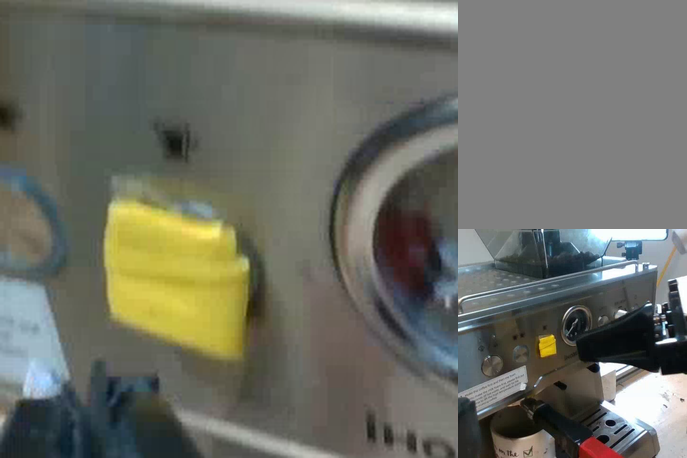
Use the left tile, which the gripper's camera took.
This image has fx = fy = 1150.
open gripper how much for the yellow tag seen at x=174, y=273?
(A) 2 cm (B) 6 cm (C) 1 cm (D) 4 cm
A
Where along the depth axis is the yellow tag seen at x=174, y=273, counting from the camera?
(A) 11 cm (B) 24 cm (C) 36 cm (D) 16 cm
D
